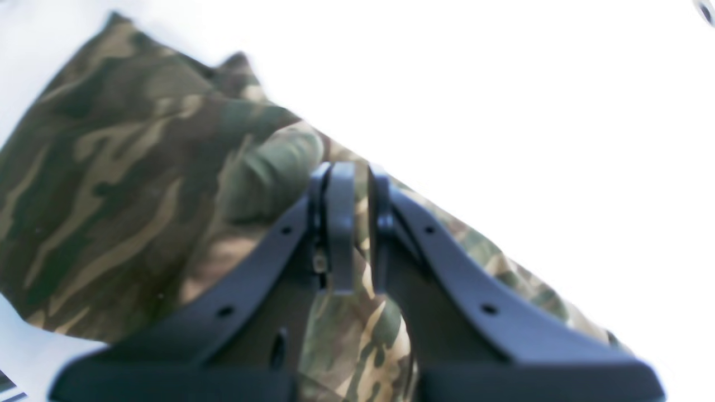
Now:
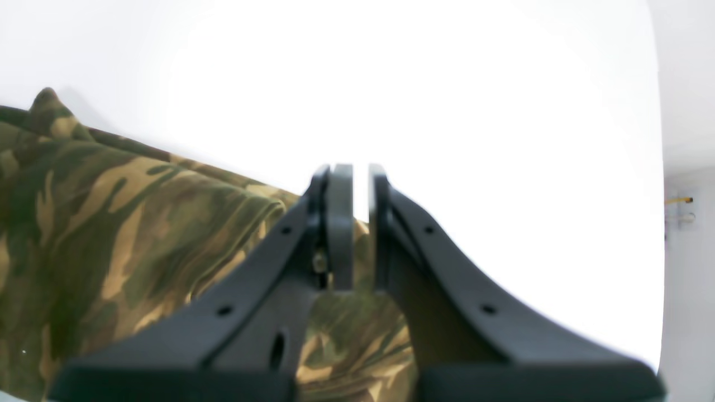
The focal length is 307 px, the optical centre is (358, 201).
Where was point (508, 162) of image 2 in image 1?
[670, 216]
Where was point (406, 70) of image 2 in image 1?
[573, 88]
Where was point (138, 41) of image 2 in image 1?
[309, 16]
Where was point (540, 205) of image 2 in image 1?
[699, 275]
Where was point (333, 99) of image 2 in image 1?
[487, 107]
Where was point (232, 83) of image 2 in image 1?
[389, 73]
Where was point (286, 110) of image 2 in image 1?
[437, 110]
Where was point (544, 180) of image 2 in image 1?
[709, 247]
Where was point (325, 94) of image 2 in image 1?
[480, 100]
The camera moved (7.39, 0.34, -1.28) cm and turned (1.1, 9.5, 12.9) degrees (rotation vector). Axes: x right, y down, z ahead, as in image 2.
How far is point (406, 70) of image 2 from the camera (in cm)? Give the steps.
Same point in image 1: (573, 88)
Lens distortion: small
With the camera's turn undone = (573, 88) rotated by (-1.1, -9.5, -12.9) degrees = (478, 69)
Disparity in x = 478 - 406 = 72 px
Pixels from centre = 478 - 358 = 120 px
Depth = (focal length * move right - pixels from centre * move ahead) / disparity = (307 * 7.39 - 120 * (-1.28)) / 72 = (2268.73 - (-153.6)) / 72 = 2422.33 / 72 = 33.6 cm
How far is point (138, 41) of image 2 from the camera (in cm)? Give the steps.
Same point in image 1: (309, 16)
Lens distortion: small
With the camera's turn undone = (309, 16) rotated by (-1.1, -9.5, -12.9) degrees = (214, 36)
Disparity in x = 214 - 138 = 76 px
Pixels from centre = 214 - 358 = -144 px
Depth = (focal length * move right - pixels from centre * move ahead) / disparity = (307 * 7.39 - (-144) * (-1.28)) / 76 = (2268.73 - 184.32) / 76 = 2084.41 / 76 = 27.4 cm
